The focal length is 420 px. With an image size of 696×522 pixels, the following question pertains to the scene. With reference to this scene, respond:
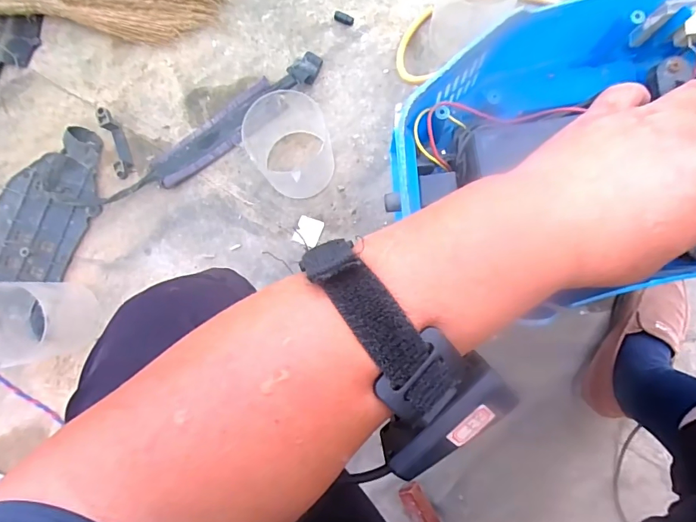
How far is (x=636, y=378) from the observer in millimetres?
533

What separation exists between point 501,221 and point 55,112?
81.4 centimetres

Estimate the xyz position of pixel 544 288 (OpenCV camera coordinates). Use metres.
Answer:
(0.084, 0.012, 0.179)

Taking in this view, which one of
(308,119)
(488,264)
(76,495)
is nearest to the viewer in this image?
(76,495)

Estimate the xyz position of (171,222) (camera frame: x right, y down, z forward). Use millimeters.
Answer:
(-298, -65, 710)

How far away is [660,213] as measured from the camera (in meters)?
0.18

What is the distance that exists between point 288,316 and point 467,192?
9.8 centimetres

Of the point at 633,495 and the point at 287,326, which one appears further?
the point at 633,495

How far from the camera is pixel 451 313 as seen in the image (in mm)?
168

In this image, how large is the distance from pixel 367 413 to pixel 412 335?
0.115 feet

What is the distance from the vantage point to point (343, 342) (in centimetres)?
16.1

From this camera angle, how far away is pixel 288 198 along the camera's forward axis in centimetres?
70.5

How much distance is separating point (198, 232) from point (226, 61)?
0.977ft

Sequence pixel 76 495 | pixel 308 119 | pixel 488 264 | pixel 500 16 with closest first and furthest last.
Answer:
pixel 76 495, pixel 488 264, pixel 500 16, pixel 308 119

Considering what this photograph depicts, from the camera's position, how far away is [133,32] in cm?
71.0

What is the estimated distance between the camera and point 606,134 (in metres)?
0.20

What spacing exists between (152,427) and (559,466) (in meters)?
0.67

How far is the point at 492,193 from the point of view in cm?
18.7

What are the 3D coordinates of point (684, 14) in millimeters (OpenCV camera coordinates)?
(198, -145, 247)

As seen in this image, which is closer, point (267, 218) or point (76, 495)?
point (76, 495)

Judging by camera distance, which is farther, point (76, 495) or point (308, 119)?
point (308, 119)

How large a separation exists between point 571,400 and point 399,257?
0.60 metres

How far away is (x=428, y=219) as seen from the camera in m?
0.18
